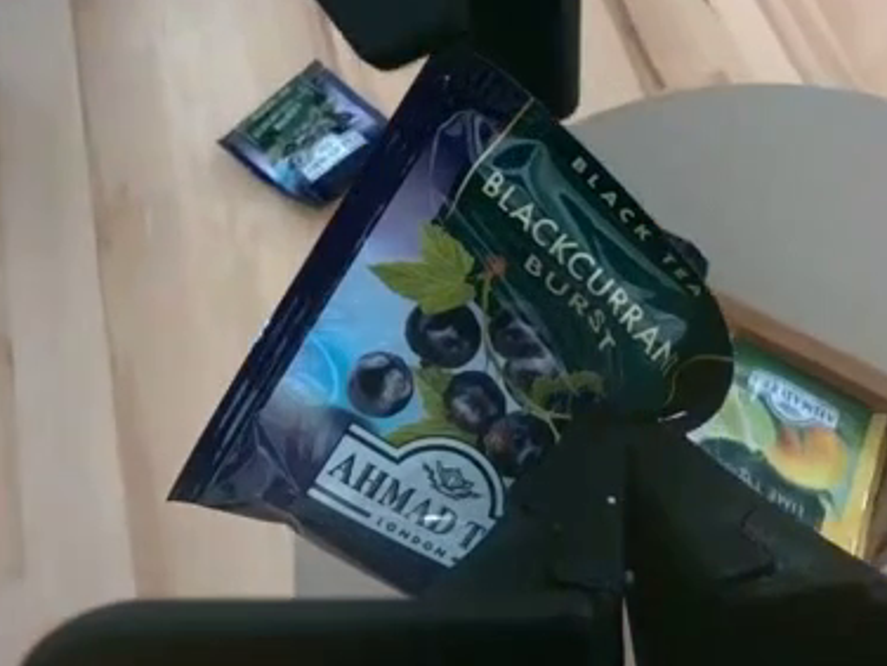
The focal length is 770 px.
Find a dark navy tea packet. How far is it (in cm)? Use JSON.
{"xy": [444, 329], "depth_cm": 10.6}
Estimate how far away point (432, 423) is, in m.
0.107
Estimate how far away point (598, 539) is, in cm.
6.7
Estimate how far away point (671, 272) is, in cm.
11.1
